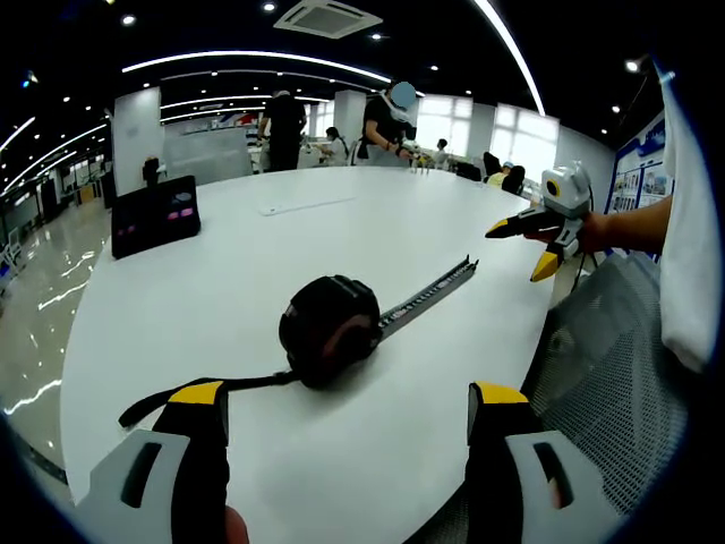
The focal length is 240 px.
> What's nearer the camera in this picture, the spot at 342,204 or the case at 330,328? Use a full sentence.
Between the spot at 342,204 and the case at 330,328, the one that comes first in depth is the case at 330,328.
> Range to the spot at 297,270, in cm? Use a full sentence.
Seen from the camera, the spot at 297,270 lies at a depth of 35.4 cm.
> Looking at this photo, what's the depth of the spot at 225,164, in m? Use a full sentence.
In this image, the depth of the spot at 225,164 is roughly 0.999 m.
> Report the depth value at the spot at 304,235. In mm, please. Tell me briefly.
The depth of the spot at 304,235 is 463 mm.
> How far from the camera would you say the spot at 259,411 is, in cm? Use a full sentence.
The spot at 259,411 lies at roughly 16.9 cm from the camera.
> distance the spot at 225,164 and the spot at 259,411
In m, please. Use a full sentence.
A string stretched from the spot at 225,164 to the spot at 259,411 would measure 1.219 m.
